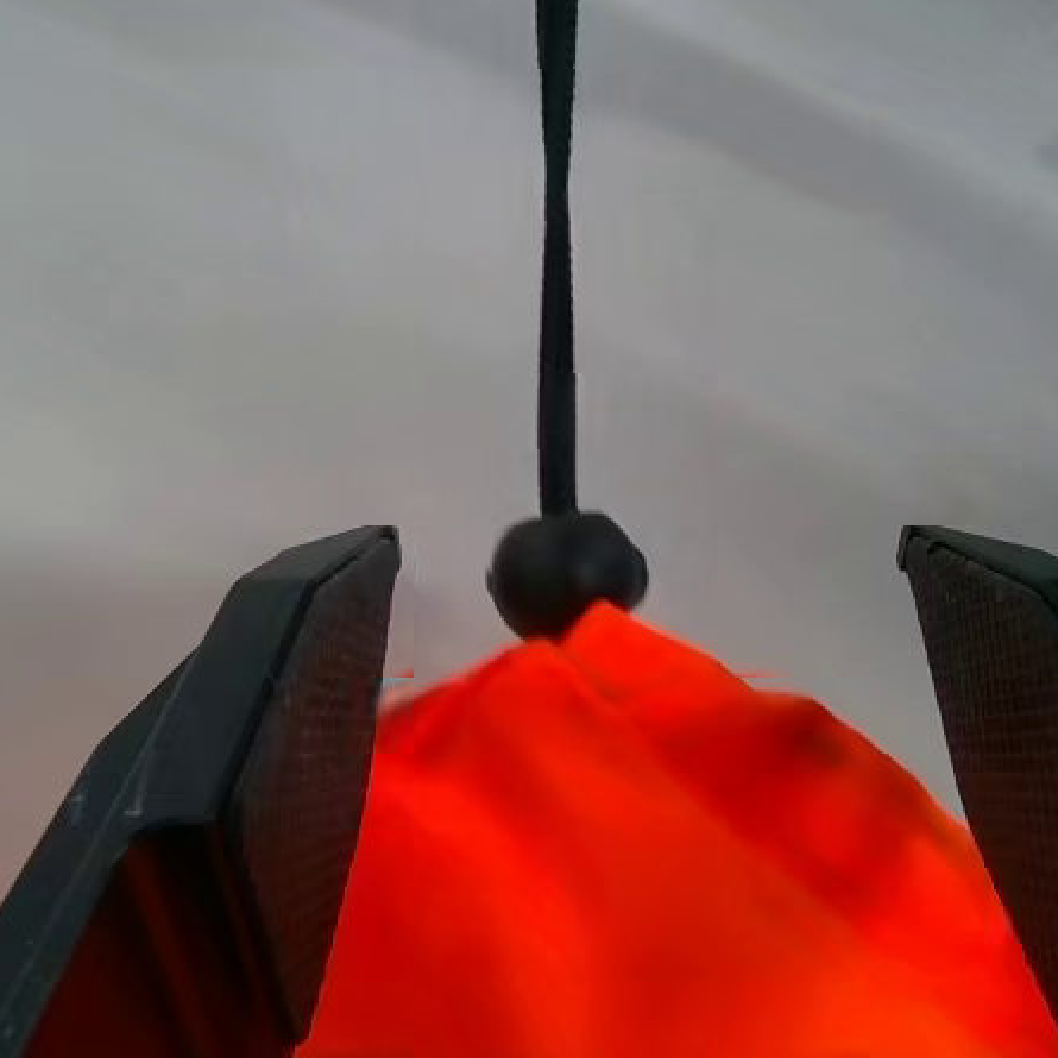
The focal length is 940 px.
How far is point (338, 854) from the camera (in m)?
0.079
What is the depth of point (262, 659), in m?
0.070
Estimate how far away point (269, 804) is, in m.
0.065
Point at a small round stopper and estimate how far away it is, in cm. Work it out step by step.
Location: (567, 571)
Opposite edges: (493, 596), (633, 544)
Apparent size = √((633 − 493)² + (596 − 544)²) = 149 px
Real size ≈ 1.8 cm
Depth = focal length × real size ÷ apparent size = 940 × 1.8 ÷ 149 = 11.4 cm
